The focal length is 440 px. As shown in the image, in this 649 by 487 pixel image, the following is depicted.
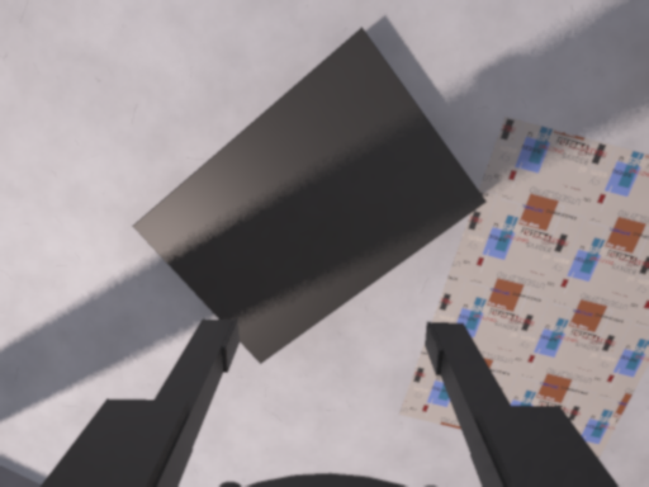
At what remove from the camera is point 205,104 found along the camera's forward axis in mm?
368

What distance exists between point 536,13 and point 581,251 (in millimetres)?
202

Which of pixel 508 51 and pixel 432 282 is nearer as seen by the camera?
pixel 508 51

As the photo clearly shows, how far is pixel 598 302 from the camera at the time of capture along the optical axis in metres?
0.403

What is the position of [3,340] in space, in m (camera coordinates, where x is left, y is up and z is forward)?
(0.318, -0.096, 0.437)

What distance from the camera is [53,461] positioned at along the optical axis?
1.559 ft

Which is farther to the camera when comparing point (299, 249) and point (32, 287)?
point (32, 287)

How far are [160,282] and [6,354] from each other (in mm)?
182

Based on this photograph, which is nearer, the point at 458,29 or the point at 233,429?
the point at 458,29

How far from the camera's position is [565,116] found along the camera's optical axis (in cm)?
36.0

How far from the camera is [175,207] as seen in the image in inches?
14.02

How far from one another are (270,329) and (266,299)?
0.090 ft

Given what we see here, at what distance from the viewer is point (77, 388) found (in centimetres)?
44.9

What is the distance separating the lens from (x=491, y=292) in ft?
1.326

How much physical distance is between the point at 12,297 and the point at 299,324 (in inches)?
11.11

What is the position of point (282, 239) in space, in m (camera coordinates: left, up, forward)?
(0.035, 0.004, 0.360)

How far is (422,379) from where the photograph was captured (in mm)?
432
